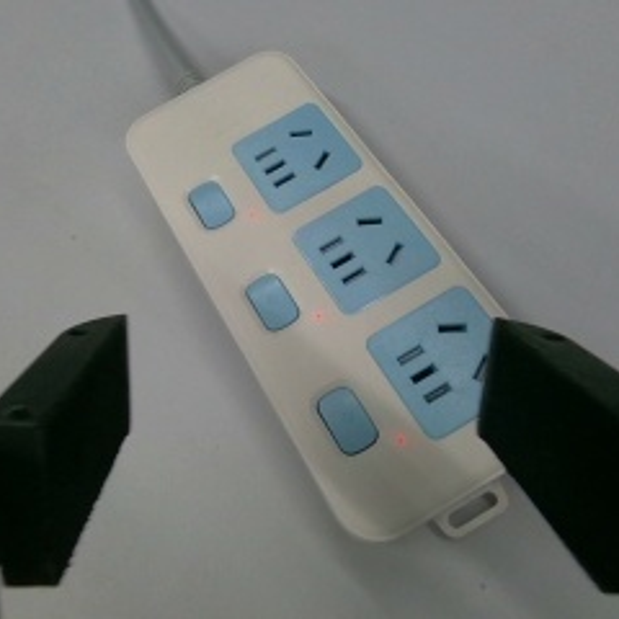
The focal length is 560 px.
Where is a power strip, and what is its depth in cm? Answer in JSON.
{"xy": [354, 305], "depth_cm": 16.6}
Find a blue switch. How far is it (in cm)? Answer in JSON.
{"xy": [344, 413], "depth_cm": 15.5}
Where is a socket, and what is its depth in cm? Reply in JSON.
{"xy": [297, 158], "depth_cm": 18.8}
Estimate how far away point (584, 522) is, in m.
0.07
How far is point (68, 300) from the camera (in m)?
0.22
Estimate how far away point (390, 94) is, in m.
0.23
